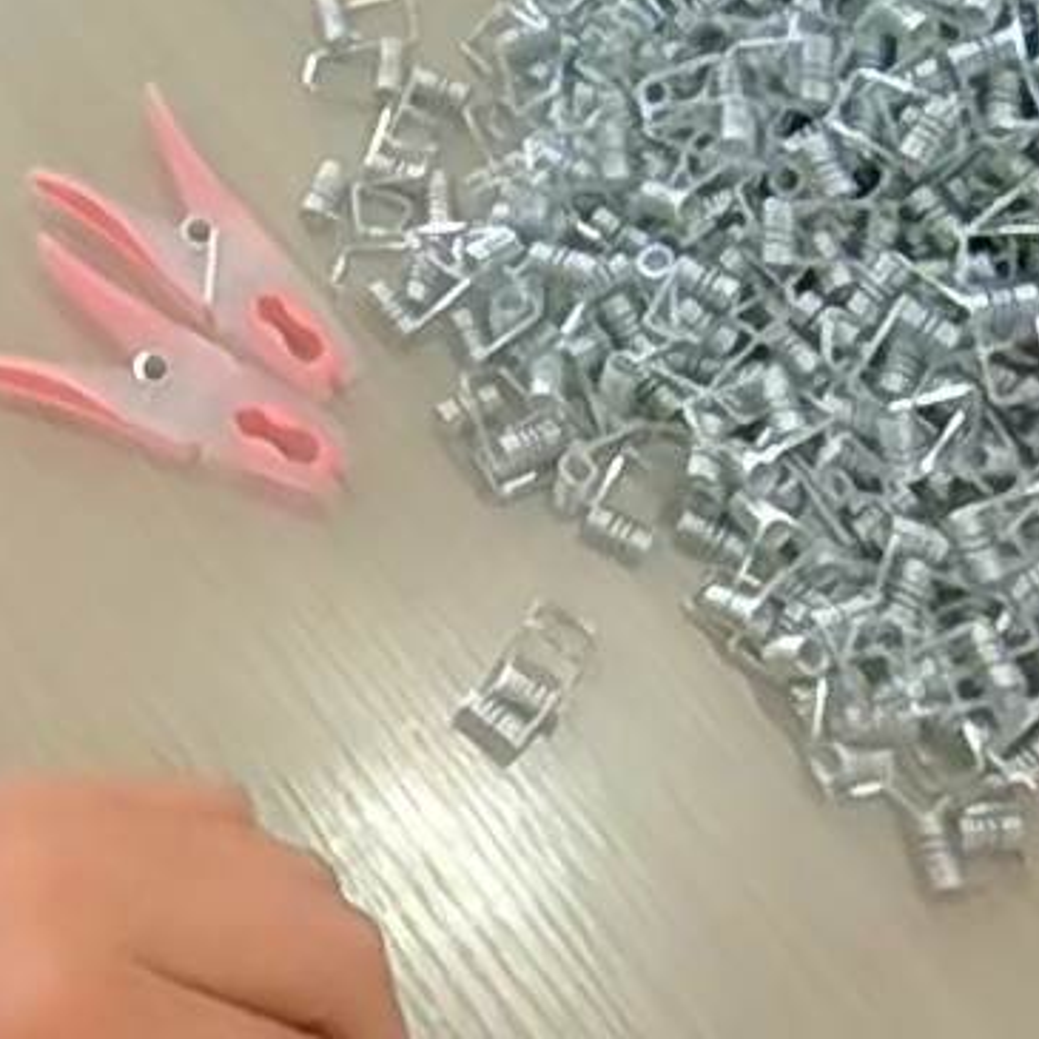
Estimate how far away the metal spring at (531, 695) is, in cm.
32.8
